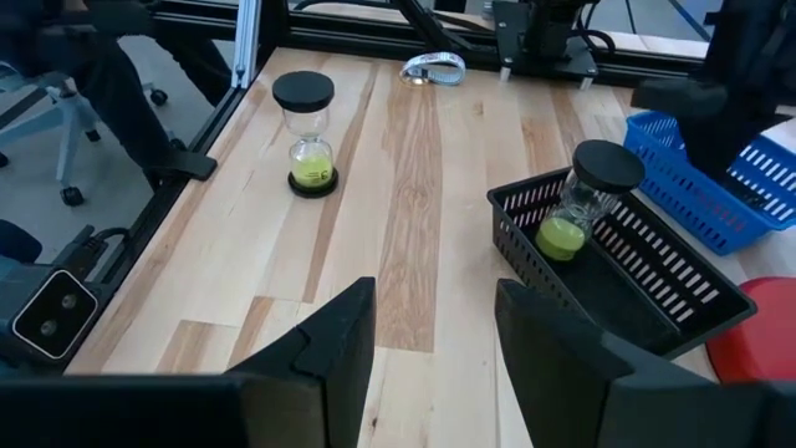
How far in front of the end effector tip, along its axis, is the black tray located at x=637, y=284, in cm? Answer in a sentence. The axial distance from the jaws to the black tray located at x=637, y=284 is 18.9 centimeters.
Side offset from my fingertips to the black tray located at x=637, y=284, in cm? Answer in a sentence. Measured sideways from the fingers, the position of the black tray located at x=637, y=284 is 17.9 centimeters right.
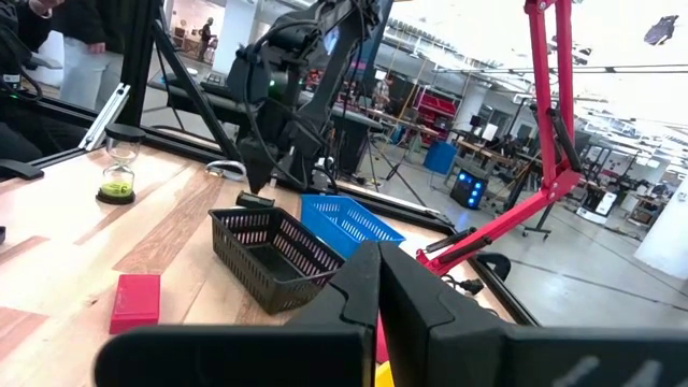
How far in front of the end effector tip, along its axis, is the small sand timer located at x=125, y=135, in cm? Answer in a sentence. The axial distance from the jaws to the small sand timer located at x=125, y=135 is 34.2 centimeters.
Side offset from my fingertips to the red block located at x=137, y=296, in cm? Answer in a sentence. Measured sideways from the fingers, the position of the red block located at x=137, y=296 is 19.5 centimeters left.
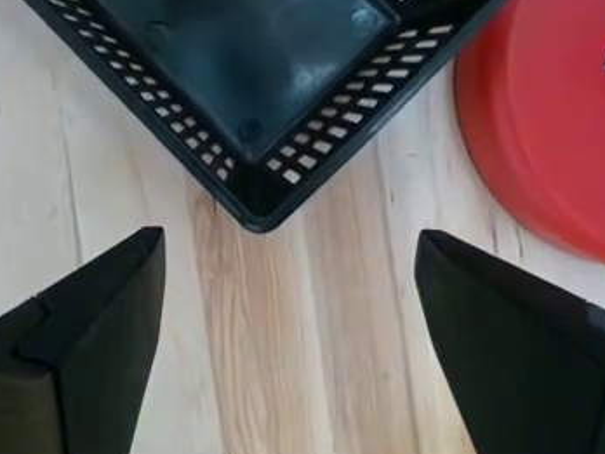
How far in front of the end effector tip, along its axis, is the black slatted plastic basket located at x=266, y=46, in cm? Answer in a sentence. The axial distance from the jaws to the black slatted plastic basket located at x=266, y=46 is 12.7 centimeters.
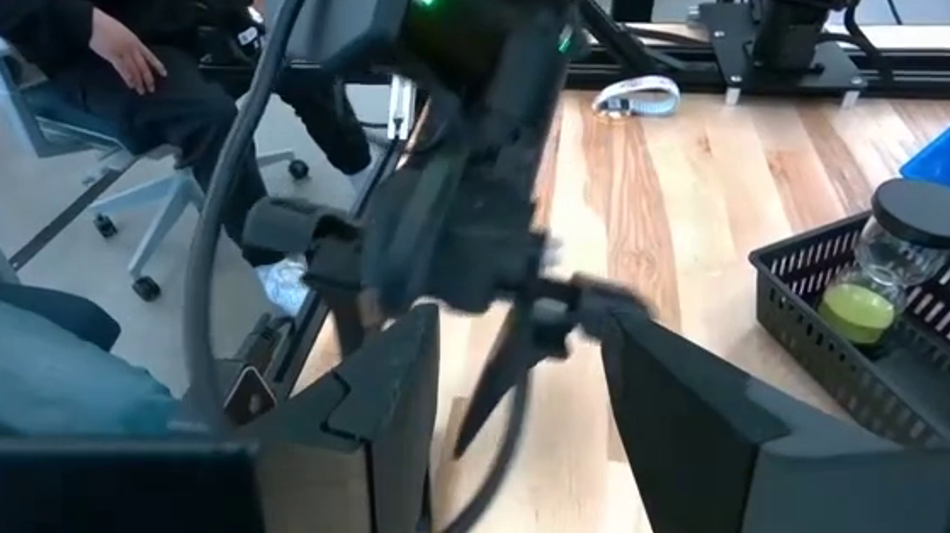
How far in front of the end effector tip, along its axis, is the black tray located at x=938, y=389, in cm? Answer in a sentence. The axial distance from the jaws to the black tray located at x=938, y=389 is 16.0 centimeters.
